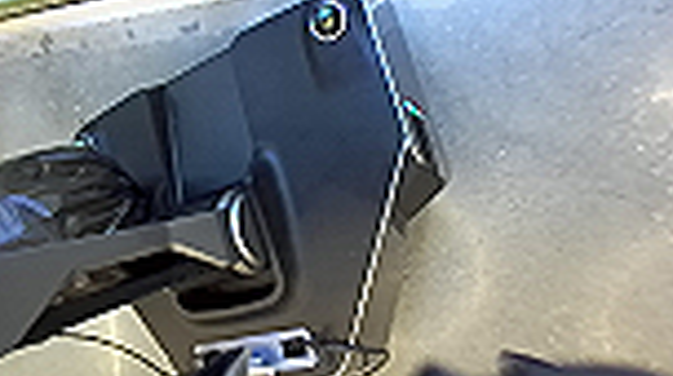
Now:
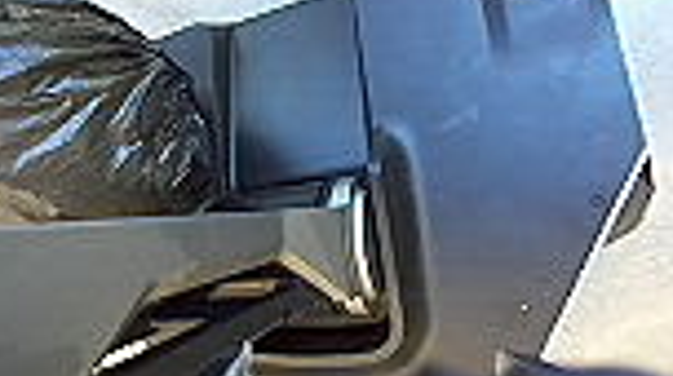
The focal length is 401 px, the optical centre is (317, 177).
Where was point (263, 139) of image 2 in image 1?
[195, 165]
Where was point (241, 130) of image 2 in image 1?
[181, 161]
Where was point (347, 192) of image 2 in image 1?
[228, 198]
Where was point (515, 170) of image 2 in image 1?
[338, 166]
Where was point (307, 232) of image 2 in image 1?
[192, 228]
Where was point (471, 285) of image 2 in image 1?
[321, 243]
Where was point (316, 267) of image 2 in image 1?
[205, 247]
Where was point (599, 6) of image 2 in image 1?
[370, 52]
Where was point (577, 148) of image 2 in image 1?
[370, 146]
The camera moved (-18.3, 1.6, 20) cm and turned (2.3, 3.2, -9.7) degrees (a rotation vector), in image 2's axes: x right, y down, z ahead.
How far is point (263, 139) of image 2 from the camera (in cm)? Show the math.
Same point in image 1: (195, 165)
Lens distortion: small
Corrected for the turn = (195, 165) rotated by (-2.3, -3.2, 9.7) degrees = (173, 158)
Parallax in x = 173 - 263 = -90 px
Pixels from centre = 173 - 317 = -144 px
Depth = (focal length * move right - pixels from centre * move ahead) / parallax = (401 * (-18.3) - (-144) * 20) / (-90) = (-7338.3 - (-2880)) / (-90) = -4458.3 / (-90) = 49.5 cm
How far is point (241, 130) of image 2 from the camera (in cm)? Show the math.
Same point in image 1: (181, 161)
Lens distortion: small
Corrected for the turn = (181, 161) rotated by (-2.3, -3.2, 9.7) degrees = (159, 152)
Parallax in x = 159 - 241 = -82 px
Pixels from centre = 159 - 317 = -158 px
Depth = (focal length * move right - pixels from centre * move ahead) / parallax = (401 * (-18.3) - (-158) * 20) / (-82) = (-7338.3 - (-3160)) / (-82) = -4178.3 / (-82) = 51.0 cm
